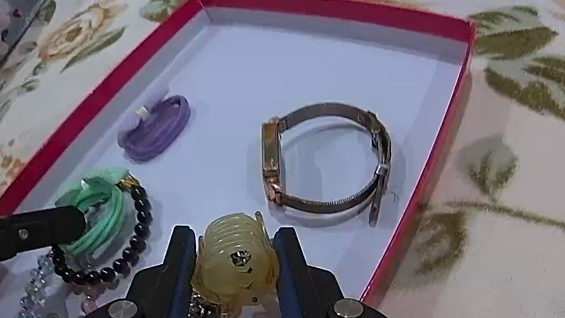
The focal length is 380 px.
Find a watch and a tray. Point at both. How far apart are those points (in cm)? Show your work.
Watch: at (272, 129), depth: about 17.4 cm
Tray: at (248, 59), depth: about 25.6 cm
Difference across the image: about 5.0 cm
Depth difference = 25.6 - 17.4 = 8.2 cm
Total distance = sqrt(difference across the image^2 + depth difference^2) = sqrt(5.0^2 + 8.2^2) = 9.6 cm
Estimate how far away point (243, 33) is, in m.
0.278
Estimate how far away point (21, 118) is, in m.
0.395
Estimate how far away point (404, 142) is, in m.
0.168
